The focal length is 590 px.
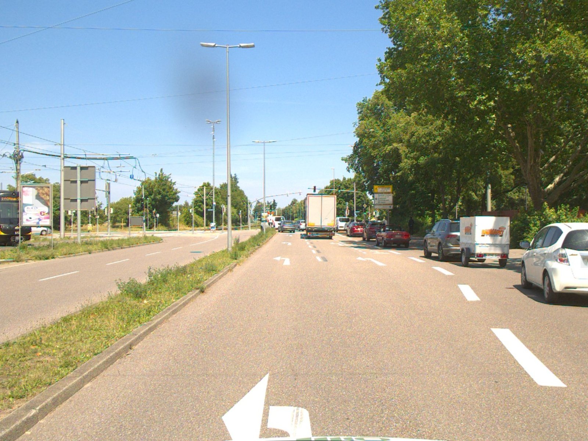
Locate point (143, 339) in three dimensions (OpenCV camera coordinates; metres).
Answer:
(-1.92, 1.44, 7.63)

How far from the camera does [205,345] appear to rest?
730cm

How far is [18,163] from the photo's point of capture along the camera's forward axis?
193 feet

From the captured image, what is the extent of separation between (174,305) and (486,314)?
5.28 meters

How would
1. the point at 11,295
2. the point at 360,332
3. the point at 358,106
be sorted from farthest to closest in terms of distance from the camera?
1. the point at 358,106
2. the point at 11,295
3. the point at 360,332

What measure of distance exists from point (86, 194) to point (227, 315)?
88.5ft

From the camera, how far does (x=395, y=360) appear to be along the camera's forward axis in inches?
259

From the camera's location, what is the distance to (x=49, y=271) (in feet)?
67.2

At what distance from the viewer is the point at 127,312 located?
9.84m

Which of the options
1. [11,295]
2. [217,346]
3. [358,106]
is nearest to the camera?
[217,346]

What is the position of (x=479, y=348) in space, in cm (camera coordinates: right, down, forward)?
(225, 148, 714)

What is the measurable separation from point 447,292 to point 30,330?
8.16m

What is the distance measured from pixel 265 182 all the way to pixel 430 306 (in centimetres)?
4734

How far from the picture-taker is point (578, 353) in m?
6.92

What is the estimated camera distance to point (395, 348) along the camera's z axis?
7132 mm

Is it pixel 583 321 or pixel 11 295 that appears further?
pixel 11 295

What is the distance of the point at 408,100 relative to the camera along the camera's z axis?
32434 millimetres

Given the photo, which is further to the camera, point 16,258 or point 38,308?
point 16,258

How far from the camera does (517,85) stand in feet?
92.8

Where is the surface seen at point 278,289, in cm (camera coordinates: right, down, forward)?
(-35, 147, 1331)

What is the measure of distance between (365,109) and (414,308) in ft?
178

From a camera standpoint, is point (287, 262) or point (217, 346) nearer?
point (217, 346)

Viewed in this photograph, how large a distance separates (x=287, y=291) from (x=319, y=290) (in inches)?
28.3
